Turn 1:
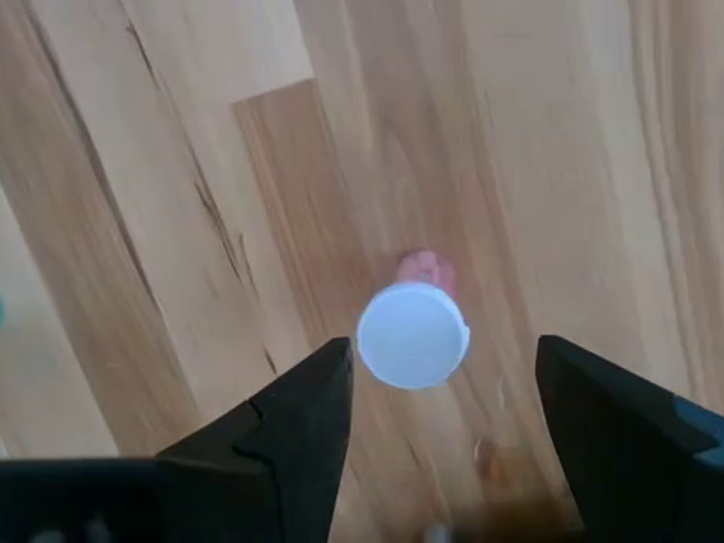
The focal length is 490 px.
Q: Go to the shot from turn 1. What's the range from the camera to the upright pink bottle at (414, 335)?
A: around 117 mm
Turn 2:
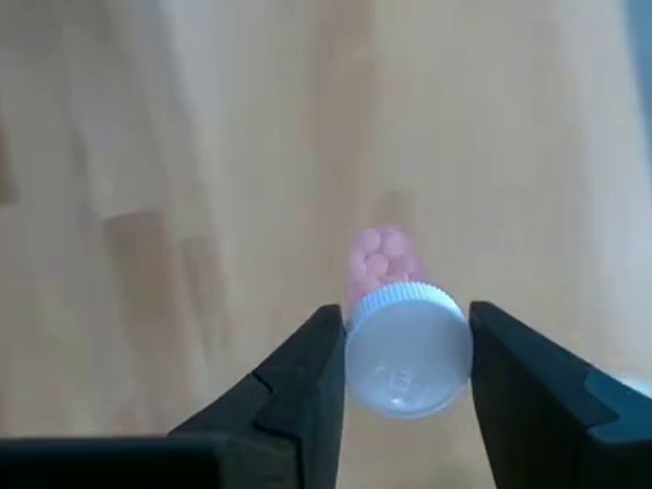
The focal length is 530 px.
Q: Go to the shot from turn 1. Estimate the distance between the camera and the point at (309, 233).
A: around 182 mm
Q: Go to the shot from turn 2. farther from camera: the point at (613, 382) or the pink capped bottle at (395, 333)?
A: the pink capped bottle at (395, 333)
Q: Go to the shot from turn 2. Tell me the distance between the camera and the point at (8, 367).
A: around 331 mm
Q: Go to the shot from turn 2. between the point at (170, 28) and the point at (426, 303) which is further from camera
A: the point at (170, 28)
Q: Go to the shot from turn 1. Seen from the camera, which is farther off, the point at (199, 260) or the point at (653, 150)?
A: the point at (199, 260)
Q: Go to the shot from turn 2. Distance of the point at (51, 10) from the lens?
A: around 326 mm
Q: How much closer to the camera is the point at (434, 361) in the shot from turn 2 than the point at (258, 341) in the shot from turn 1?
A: 97 mm
